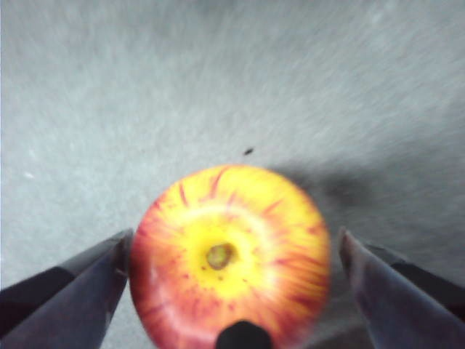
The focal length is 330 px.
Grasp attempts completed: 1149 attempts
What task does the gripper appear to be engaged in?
The gripper appears to be positioned to grasp a piece of fruit.
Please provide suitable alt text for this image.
A red and yellow fruit resembling an apple rests on a grey surface between the fingers of a gripper.
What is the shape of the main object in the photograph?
The object is round.
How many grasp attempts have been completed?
1149 attempts
